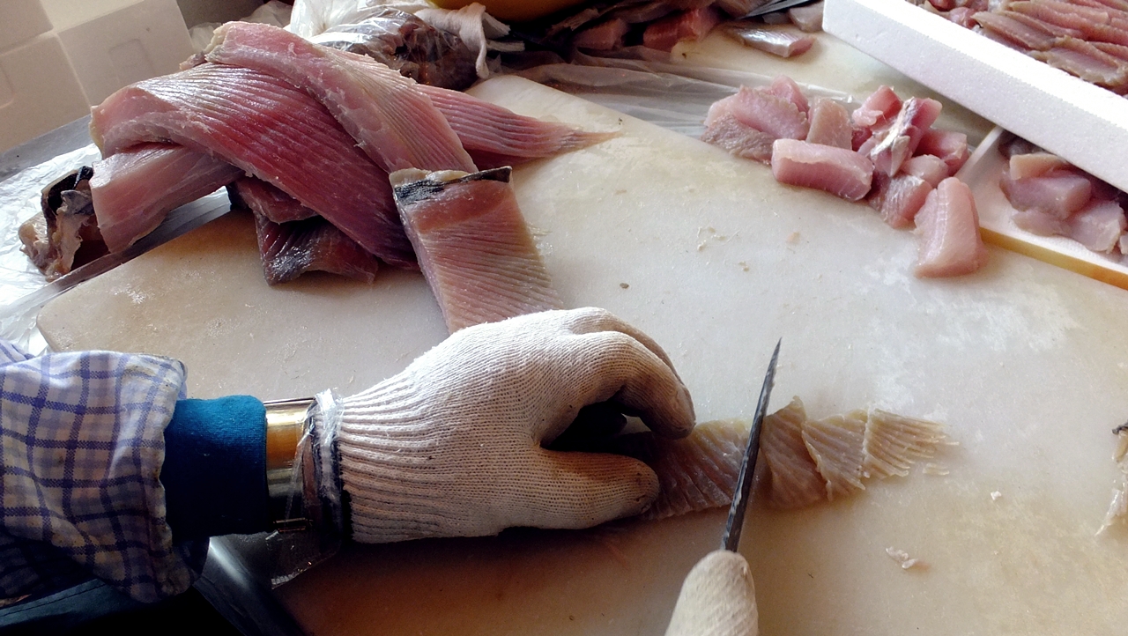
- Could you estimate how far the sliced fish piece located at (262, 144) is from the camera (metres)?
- About 0.686 m.
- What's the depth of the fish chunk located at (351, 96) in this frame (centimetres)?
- About 69.0 cm.
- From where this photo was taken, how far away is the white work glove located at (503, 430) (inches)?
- About 19.4 in.
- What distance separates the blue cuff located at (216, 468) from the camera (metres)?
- About 0.469 m.
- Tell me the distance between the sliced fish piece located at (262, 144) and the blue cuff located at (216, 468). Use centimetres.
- About 29.5 cm.
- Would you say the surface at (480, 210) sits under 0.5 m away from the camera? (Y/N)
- N.
